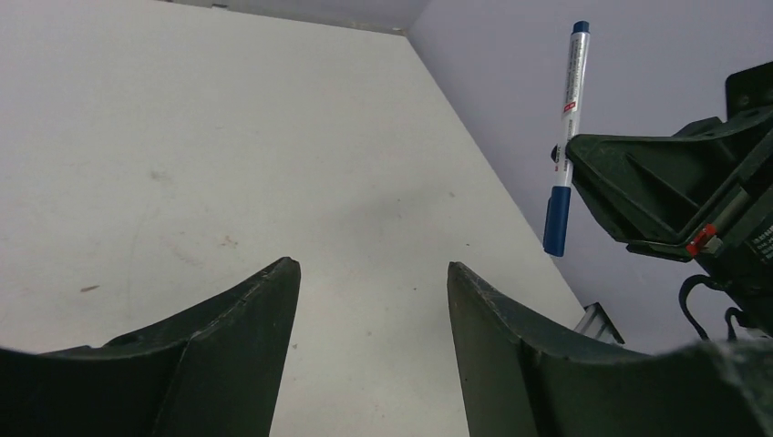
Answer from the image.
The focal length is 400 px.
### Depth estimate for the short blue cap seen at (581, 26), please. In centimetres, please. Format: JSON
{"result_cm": 23.0}

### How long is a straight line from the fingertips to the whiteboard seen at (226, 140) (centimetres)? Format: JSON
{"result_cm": 39.0}

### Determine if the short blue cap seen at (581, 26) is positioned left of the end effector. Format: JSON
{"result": false}

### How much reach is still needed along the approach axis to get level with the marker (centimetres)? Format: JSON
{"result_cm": 7.0}

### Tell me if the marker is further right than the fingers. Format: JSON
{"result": true}

